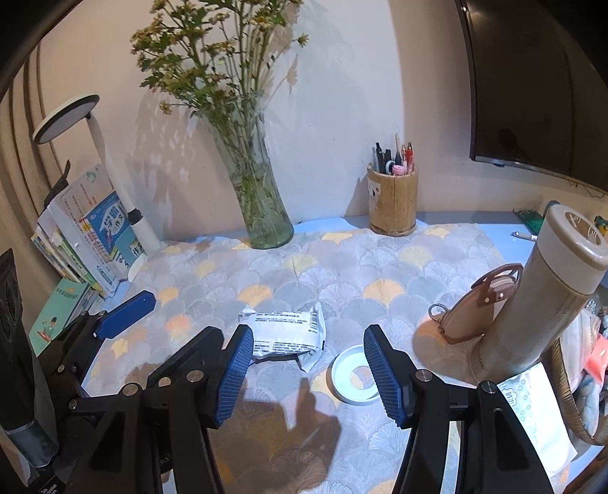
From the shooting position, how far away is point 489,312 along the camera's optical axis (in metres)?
0.20

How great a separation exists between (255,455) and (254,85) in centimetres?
48.6

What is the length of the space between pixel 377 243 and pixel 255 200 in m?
0.23

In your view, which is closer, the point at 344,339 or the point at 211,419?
the point at 211,419

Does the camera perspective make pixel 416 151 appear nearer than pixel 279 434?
No

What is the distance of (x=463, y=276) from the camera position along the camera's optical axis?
0.989ft

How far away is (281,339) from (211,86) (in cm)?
36.4

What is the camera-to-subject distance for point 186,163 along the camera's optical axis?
42.1cm

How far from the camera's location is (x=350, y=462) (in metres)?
0.17

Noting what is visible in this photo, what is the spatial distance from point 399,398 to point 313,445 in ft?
0.59

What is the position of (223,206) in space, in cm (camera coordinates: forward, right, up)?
(49.2, -18.6, 14.1)

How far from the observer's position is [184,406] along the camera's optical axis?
61mm

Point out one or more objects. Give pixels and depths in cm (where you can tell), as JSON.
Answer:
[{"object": "small white ring-shaped lid", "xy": [355, 380]}, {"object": "flower vase", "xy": [262, 205], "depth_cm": 41.6}, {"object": "white printed soft packet", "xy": [287, 334], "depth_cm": 24.2}]

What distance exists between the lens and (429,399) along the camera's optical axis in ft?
0.21

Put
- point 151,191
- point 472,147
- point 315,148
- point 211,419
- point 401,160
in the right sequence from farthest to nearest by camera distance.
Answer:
point 151,191 → point 315,148 → point 401,160 → point 472,147 → point 211,419

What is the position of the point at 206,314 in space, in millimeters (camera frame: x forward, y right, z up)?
(345, -159, -72)

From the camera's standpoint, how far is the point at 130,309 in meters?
0.14

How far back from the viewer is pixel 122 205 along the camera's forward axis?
45.6cm
